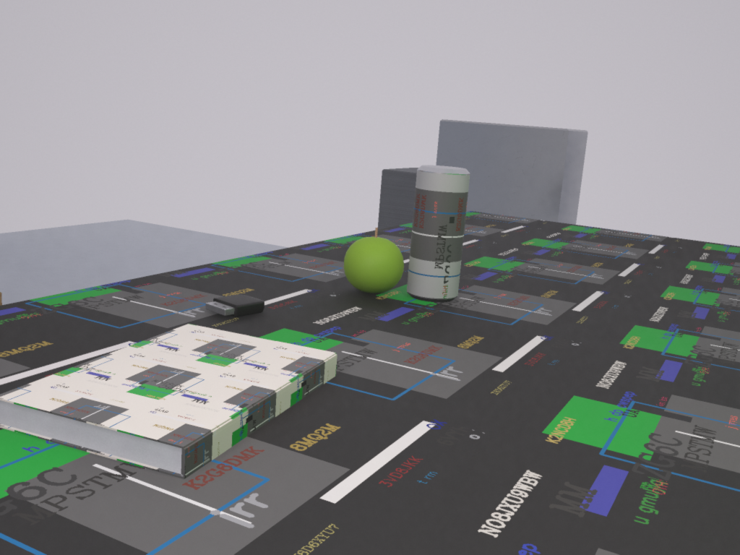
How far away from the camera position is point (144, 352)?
1.659 ft

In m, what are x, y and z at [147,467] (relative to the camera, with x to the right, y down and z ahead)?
(-0.110, 0.095, 0.382)

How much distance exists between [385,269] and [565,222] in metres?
1.261

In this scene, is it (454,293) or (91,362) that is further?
(454,293)

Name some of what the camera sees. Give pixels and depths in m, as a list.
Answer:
- book (169, 397): 0.432 m
- plug (236, 305): 0.665 m

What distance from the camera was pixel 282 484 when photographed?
14.86 inches

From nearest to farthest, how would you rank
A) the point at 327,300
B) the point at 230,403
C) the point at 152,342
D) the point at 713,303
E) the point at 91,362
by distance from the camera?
the point at 230,403
the point at 91,362
the point at 152,342
the point at 327,300
the point at 713,303

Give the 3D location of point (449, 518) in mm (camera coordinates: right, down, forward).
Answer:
(37, 112, 357)

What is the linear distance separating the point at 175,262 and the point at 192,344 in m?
4.605

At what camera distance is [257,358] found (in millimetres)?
511

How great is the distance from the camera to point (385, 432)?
0.449 meters

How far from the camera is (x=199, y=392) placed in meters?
0.443

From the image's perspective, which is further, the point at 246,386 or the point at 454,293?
the point at 454,293

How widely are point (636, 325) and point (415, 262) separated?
0.732 ft

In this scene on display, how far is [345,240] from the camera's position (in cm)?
111.5

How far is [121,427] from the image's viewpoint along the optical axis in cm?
38.8

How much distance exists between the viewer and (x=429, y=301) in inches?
30.64

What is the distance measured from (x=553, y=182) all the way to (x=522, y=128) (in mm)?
151
